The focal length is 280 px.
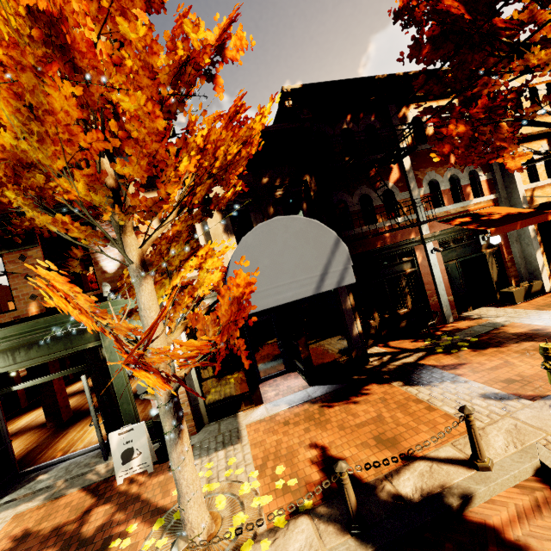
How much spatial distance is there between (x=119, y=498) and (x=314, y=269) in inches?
233

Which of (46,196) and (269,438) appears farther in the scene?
(269,438)

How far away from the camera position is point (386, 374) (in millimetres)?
7473

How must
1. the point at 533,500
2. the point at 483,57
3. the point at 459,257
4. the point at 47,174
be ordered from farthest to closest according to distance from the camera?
the point at 459,257
the point at 483,57
the point at 533,500
the point at 47,174

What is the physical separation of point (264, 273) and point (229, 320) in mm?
1097

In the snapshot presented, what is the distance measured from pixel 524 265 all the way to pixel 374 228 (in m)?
6.79

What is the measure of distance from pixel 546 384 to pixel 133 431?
8.51 meters

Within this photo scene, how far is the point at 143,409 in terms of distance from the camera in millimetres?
9766

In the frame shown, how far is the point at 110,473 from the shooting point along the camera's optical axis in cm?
634

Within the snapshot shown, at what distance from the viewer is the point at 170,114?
12.8 ft

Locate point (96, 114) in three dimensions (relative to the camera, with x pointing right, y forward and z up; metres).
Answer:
(-2.03, 3.12, 1.82)

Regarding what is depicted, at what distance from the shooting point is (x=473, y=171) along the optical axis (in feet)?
36.8

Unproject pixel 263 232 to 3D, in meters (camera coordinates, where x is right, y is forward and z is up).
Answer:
(-0.17, 4.07, 0.63)

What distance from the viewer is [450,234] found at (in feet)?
34.9

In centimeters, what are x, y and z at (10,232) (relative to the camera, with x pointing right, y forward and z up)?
(-619, 644, 102)

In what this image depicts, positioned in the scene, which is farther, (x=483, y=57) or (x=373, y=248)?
(x=373, y=248)

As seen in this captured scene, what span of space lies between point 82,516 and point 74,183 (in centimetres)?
610

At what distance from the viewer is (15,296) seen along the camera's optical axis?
651 centimetres

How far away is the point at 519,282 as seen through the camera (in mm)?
11273

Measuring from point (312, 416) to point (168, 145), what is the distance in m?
6.20

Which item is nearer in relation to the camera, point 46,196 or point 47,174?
point 47,174

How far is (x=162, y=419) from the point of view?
156 inches

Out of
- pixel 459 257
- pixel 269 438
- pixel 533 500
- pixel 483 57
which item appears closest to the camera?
pixel 533 500
